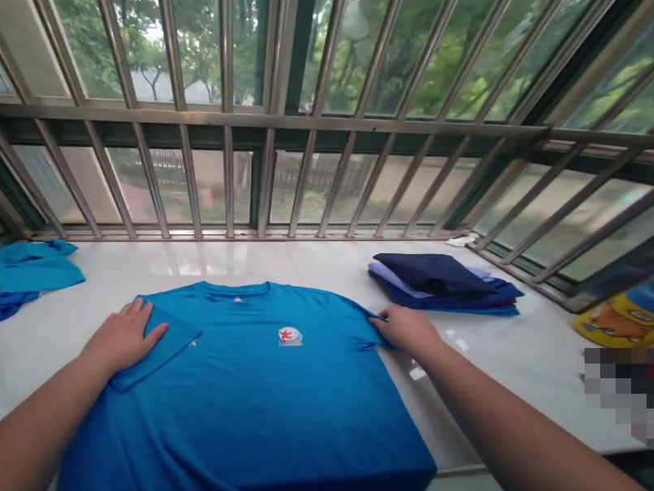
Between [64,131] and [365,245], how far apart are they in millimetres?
921

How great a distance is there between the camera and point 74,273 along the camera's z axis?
0.479 meters

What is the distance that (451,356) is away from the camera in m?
0.395

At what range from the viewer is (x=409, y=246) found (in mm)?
972

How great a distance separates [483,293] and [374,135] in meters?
0.540

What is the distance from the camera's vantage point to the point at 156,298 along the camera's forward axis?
48.1 centimetres

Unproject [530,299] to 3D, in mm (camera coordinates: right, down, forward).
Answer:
(536, 200, 860)

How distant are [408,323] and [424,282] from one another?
149 mm

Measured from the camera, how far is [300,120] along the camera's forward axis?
0.594 metres

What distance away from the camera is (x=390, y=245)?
0.951 m

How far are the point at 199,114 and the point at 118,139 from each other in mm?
228

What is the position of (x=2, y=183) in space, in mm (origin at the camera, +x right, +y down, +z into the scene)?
(-871, -233, 496)

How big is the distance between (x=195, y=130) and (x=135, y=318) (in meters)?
0.578

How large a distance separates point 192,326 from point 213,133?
1.948 feet

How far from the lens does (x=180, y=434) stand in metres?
0.284

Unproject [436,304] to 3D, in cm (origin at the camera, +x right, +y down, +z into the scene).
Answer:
(22.5, 17.1, 62.2)

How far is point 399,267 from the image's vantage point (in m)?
0.656

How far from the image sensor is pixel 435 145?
77.5cm
